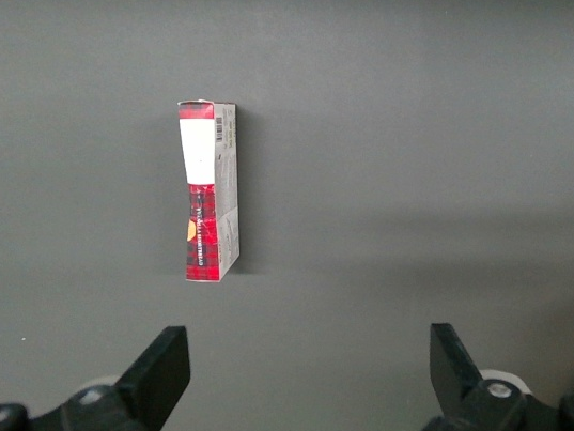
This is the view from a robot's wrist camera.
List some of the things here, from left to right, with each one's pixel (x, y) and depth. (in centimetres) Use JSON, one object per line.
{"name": "white plastic object", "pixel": [105, 380], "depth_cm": 62.6}
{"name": "red and white box", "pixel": [207, 128], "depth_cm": 44.1}
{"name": "white plastic object", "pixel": [515, 380], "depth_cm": 61.6}

